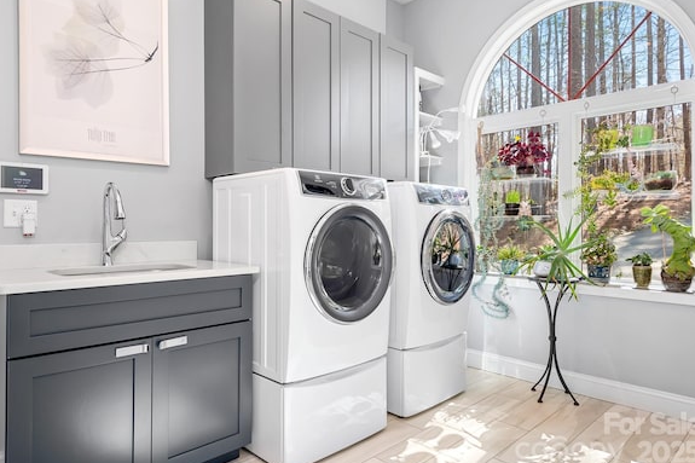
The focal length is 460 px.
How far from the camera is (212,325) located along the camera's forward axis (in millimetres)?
1962

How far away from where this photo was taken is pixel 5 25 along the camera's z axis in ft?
6.26

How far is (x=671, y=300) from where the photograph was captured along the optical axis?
2.63 m

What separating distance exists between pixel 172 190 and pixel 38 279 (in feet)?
3.17

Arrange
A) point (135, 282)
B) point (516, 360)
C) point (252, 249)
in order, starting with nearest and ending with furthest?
point (135, 282), point (252, 249), point (516, 360)

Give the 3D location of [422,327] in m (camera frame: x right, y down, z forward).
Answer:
(0.43, 0.55, 2.62)

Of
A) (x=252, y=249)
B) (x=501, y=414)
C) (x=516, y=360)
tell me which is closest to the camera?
(x=252, y=249)

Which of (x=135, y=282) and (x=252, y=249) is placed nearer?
(x=135, y=282)

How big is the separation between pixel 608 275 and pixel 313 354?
203 cm

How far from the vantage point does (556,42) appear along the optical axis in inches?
128

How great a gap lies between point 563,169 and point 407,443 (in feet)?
6.88

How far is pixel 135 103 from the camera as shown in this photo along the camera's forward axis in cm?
227

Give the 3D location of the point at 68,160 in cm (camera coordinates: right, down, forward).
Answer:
(-129, -33, 208)

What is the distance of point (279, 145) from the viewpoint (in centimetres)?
253

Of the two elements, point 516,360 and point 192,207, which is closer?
point 192,207

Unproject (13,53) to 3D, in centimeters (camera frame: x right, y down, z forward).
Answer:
(-143, -76, 193)

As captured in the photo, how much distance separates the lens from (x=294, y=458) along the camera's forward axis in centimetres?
201

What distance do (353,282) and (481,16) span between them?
2.48 metres

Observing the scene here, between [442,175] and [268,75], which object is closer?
[268,75]

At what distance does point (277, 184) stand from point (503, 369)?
2.31 m

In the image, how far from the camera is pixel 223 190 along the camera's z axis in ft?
7.93

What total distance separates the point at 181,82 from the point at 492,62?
7.77 feet

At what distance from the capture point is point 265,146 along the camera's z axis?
246 cm
